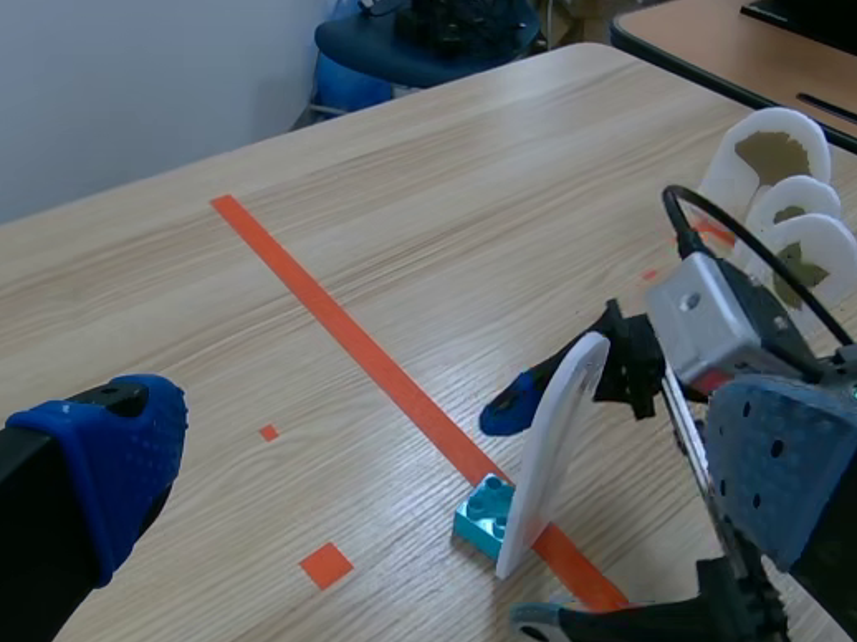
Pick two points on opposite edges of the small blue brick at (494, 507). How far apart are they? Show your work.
True size ≈ 3.6 cm
Edge pixels: (470, 544), (508, 486)
Size in the image = √((508 − 470)² + (544 − 486)²) = 69 px
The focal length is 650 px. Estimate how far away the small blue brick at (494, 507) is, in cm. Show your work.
Depth = focal length × true size / size in the image = 650 × 3.6 / 69 = 33.9 cm
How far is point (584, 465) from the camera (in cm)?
37.2
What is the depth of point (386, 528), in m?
0.344
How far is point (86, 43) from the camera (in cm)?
96.5
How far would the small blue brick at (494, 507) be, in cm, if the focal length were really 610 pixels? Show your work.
Depth = focal length × true size / size in the image = 610 × 3.6 / 69 = 31.8 cm
